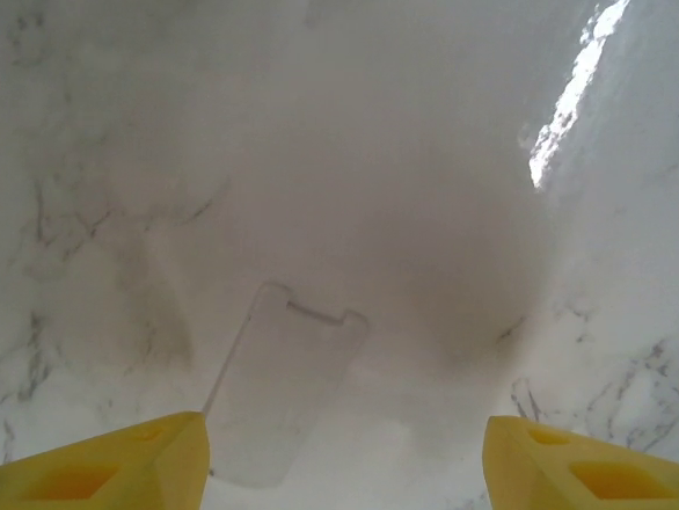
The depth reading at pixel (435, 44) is 71 millimetres.
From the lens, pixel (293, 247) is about 89 millimetres away.
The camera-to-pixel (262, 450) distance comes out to 119 millimetres.
